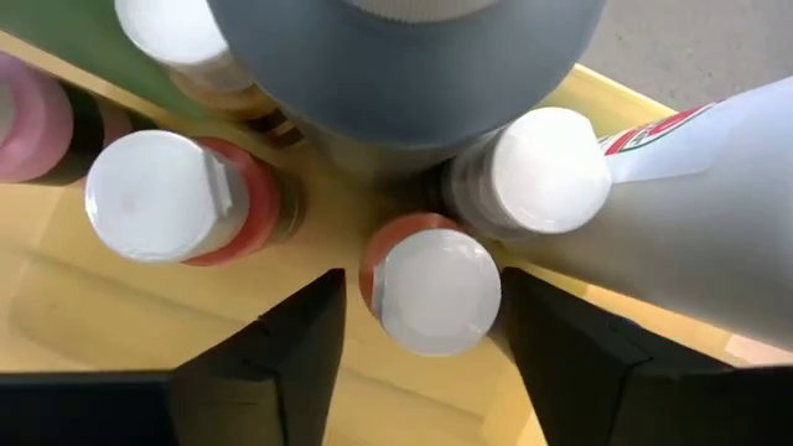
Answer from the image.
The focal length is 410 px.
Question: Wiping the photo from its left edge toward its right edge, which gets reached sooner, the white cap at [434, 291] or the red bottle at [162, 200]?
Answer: The red bottle

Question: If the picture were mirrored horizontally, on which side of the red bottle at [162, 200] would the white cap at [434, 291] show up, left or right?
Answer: Left

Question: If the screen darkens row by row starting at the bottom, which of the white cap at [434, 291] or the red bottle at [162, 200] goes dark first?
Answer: The white cap

